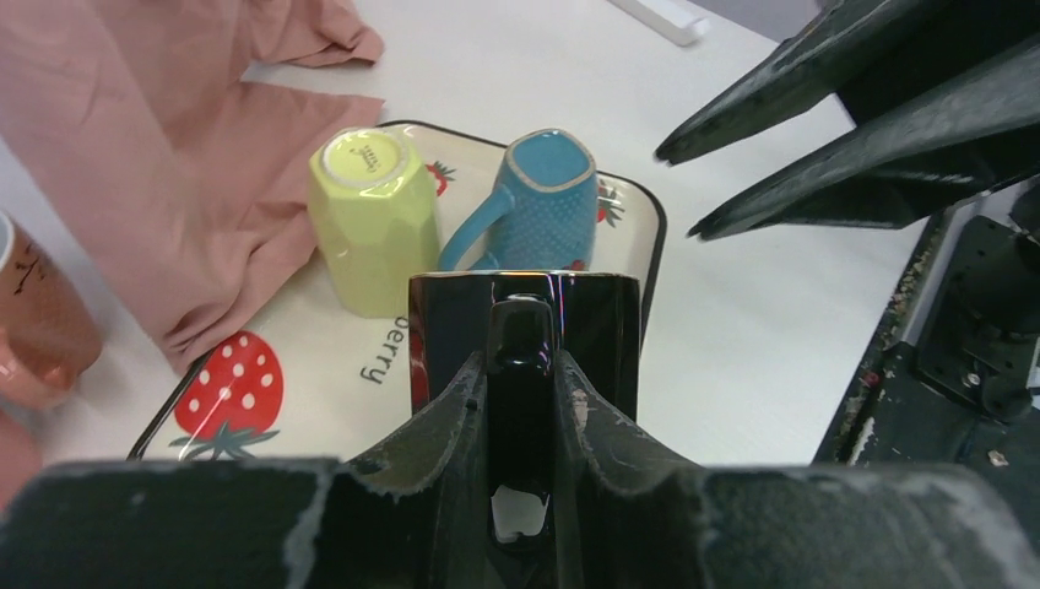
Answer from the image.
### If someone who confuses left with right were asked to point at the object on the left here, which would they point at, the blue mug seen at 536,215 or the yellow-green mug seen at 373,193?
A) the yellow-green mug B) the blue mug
B

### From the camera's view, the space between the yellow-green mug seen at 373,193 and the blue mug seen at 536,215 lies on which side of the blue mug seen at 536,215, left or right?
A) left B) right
A

